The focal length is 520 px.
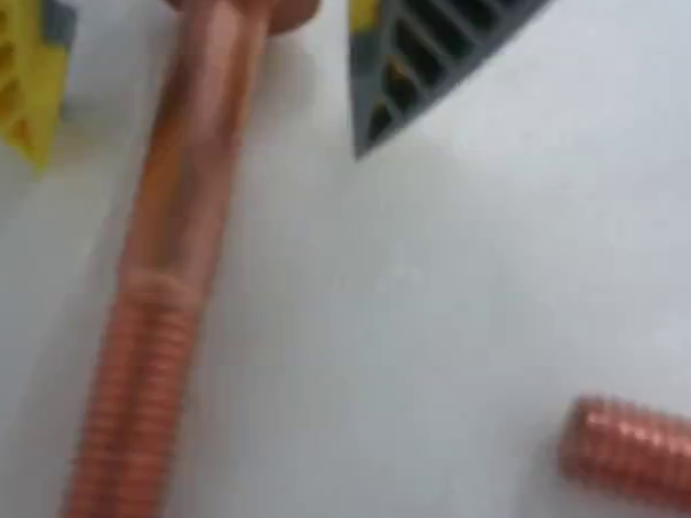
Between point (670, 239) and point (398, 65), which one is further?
point (670, 239)

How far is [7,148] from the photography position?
0.123 m

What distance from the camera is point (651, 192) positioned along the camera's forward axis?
123 mm

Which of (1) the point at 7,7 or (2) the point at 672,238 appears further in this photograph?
(2) the point at 672,238

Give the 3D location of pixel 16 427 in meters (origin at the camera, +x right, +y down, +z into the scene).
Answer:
(-0.096, 0.049, 0.150)

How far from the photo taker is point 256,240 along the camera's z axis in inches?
5.10

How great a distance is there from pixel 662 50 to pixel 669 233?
0.042 meters

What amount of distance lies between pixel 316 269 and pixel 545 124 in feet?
0.208

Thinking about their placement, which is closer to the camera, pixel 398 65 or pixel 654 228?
pixel 398 65

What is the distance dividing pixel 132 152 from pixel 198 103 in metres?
0.033

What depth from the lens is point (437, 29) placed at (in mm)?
76

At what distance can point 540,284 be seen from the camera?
13.1cm

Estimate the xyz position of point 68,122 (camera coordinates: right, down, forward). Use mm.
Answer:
(-66, -32, 121)

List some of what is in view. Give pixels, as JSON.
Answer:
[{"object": "copper bolt", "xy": [174, 279]}]

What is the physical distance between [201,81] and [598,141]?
88mm

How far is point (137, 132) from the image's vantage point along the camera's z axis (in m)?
0.121

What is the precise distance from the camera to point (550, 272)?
13.0cm

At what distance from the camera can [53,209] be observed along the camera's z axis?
0.128m
